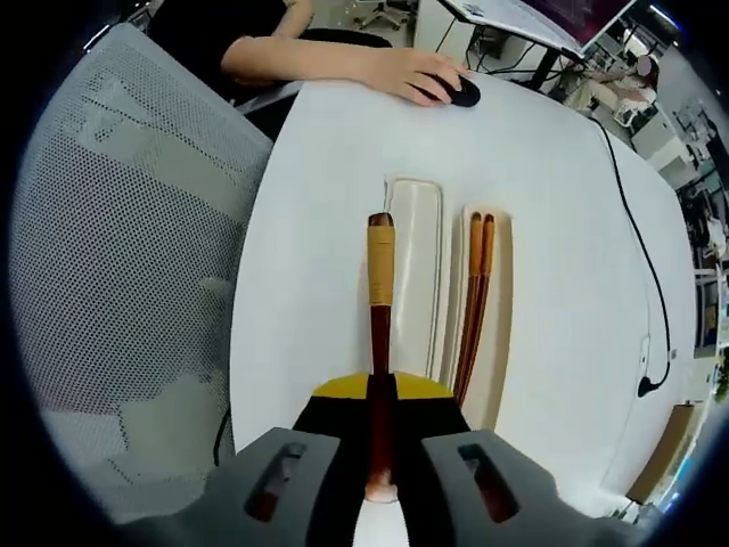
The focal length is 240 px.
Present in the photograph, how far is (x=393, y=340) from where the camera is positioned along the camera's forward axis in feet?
0.642

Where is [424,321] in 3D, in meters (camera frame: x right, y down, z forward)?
(0.040, 0.047, 0.199)

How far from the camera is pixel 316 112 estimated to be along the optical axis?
0.839 feet

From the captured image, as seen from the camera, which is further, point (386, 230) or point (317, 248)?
point (317, 248)

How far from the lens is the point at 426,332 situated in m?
0.197

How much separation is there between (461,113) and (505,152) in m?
0.078

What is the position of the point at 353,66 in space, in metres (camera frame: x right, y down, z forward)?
(-0.031, -0.262, 0.235)

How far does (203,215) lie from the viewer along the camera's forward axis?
185 millimetres

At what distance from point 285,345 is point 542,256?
0.891 ft

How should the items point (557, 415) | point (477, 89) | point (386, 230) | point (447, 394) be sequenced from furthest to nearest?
1. point (477, 89)
2. point (557, 415)
3. point (386, 230)
4. point (447, 394)

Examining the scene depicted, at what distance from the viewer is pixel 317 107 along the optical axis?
0.258 metres

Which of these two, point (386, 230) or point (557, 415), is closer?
point (386, 230)

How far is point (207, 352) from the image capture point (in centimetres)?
19.6

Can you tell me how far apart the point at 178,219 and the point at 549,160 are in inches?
17.35

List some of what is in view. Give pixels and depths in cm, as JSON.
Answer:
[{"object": "cutlery case", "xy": [412, 262], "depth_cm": 21.1}, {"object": "utensil", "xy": [379, 299], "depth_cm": 13.3}, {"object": "table", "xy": [308, 171], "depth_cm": 23.3}, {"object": "black mouse", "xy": [464, 92], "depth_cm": 24.4}]

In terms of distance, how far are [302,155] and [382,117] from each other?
106mm

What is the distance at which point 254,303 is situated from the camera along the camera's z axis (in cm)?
20.2

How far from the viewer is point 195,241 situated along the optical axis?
181 mm
